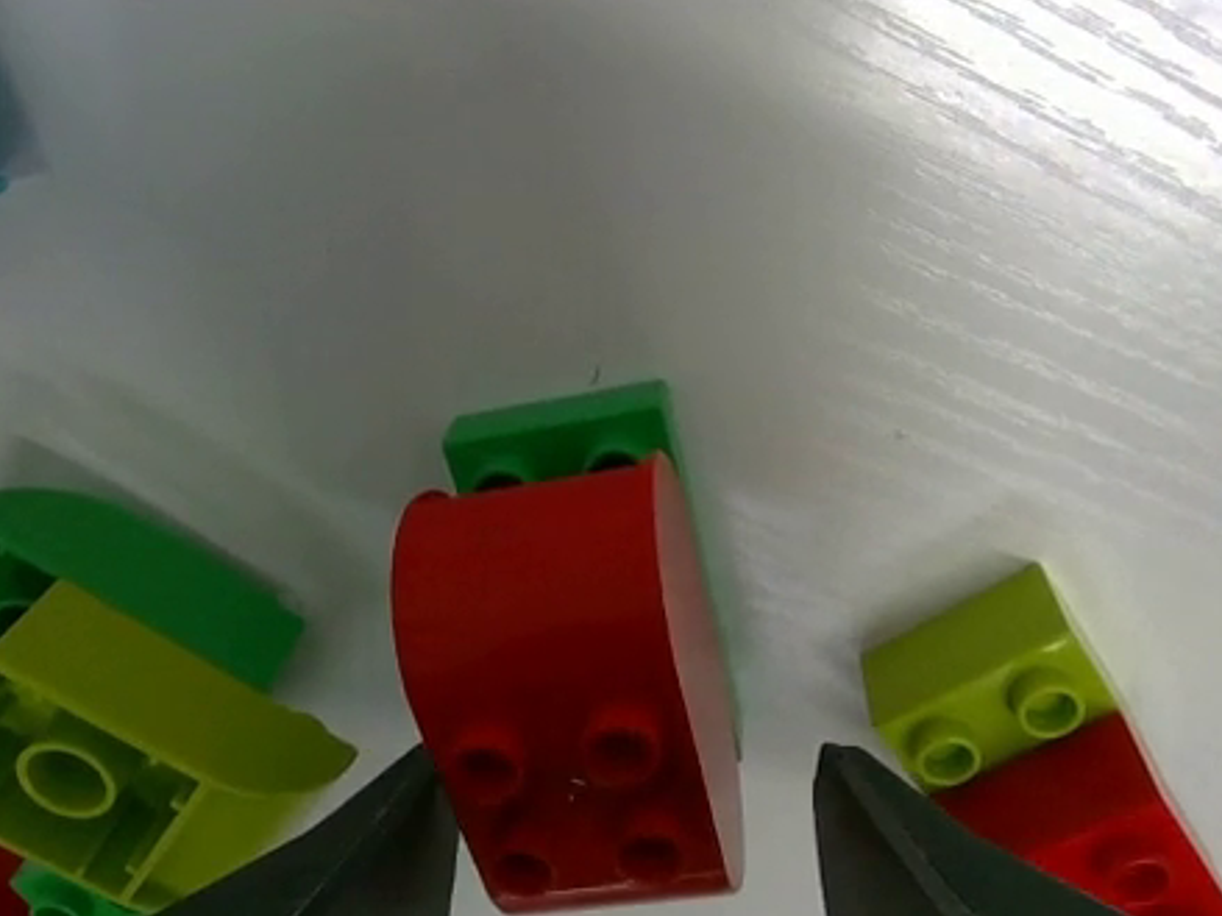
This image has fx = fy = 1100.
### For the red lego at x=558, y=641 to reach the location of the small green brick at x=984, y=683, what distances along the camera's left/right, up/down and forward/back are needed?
right: 57 millimetres, down: 7 millimetres, forward: 33 millimetres

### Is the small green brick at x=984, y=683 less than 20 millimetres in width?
no

